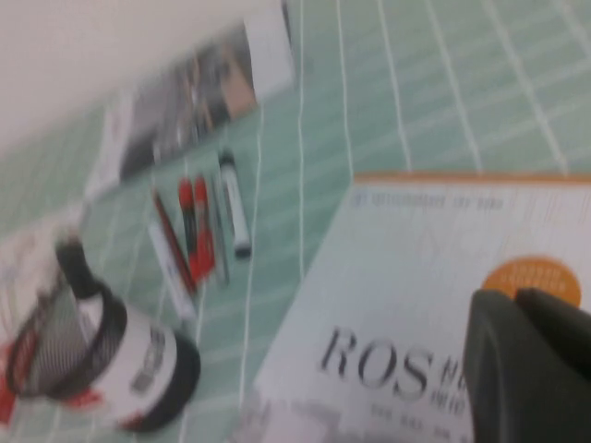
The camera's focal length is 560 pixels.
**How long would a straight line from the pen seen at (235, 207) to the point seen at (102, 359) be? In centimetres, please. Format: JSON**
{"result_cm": 19}

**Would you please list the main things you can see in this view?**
I can see a white book, several pens or markers, a black and white rounded object, a flat item with a picture on it, and part of a dark gripper.

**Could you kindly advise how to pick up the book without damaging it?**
Grip an edge gently, without bending it.

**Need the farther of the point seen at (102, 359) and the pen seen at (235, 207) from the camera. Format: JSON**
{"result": "pen"}

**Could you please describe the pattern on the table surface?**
The greenish surface is marked with a grid of pale lines.

